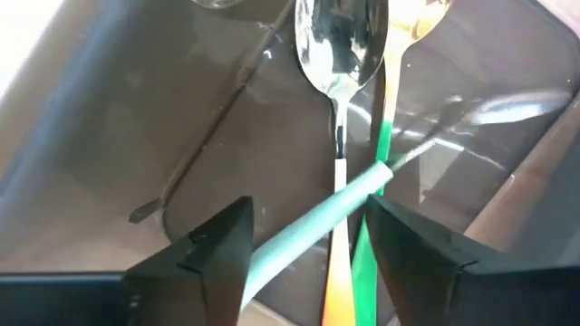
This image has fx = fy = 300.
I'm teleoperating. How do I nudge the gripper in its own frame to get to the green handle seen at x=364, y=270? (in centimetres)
It's 2.4cm to the right, 3.6cm down and 1.0cm forward.
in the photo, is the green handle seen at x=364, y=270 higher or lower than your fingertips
In the photo, the green handle seen at x=364, y=270 appears lower than the fingertips.
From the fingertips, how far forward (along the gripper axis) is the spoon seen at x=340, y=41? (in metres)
Looks like 0.021m.
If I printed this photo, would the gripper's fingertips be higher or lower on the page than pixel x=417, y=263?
The gripper's fingertips are higher in the photo.
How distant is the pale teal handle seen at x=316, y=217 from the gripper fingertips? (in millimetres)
8mm.
